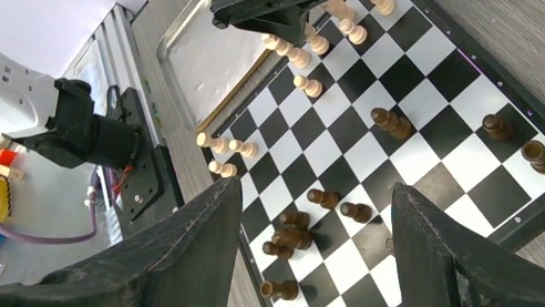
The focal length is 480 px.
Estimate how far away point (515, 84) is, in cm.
34.2
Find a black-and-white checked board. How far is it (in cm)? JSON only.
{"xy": [419, 70], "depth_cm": 38.9}
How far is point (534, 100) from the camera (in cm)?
32.9
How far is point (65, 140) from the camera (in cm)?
53.9
